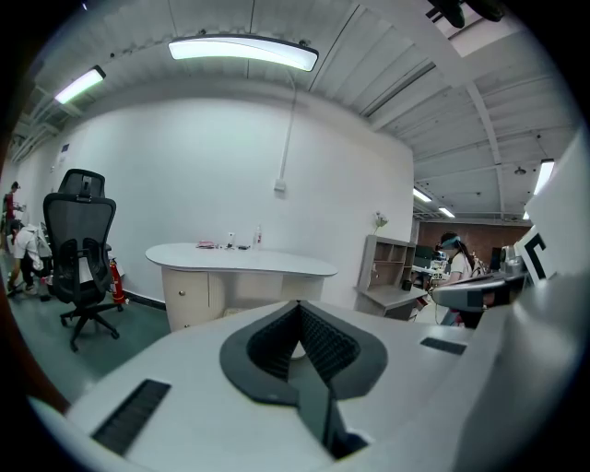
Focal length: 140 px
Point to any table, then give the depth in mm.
241,260, 756mm
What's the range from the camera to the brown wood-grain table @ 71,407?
There isn't a brown wood-grain table in this view.
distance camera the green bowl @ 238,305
No green bowl in view, so I can't say.
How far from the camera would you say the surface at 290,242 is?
The surface at 290,242 sits about 1229mm away.
